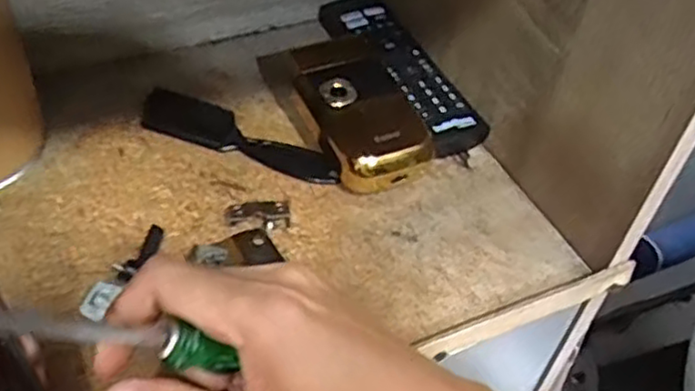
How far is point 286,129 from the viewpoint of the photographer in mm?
473

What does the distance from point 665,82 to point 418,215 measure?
15.8cm

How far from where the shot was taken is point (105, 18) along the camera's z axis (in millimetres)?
488

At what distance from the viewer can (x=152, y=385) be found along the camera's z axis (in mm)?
273

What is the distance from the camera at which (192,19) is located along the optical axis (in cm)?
51.1

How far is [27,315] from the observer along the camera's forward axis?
358mm

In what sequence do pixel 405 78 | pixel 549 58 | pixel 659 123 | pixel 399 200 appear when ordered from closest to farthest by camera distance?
1. pixel 659 123
2. pixel 549 58
3. pixel 399 200
4. pixel 405 78

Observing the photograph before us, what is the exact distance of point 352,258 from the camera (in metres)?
0.402

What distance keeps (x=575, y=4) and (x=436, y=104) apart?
127 millimetres

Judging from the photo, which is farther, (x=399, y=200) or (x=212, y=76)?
(x=212, y=76)

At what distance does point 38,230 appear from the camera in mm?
398

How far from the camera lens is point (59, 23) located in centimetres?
47.9

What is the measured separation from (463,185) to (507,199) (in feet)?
0.093

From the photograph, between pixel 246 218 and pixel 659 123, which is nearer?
pixel 659 123

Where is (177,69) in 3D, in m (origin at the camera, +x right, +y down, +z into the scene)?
(-0.123, -0.092, 0.510)

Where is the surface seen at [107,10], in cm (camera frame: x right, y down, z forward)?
(-16.6, -12.8, 48.5)

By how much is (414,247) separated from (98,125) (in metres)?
0.223

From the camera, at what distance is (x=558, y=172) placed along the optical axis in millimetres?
412

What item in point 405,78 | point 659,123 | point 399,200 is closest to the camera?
point 659,123

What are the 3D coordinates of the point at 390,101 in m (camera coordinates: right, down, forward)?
(0.027, -0.058, 0.436)

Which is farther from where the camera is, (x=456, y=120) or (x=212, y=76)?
(x=212, y=76)

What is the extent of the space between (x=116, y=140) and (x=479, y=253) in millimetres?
241

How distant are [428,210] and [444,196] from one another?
0.59 inches
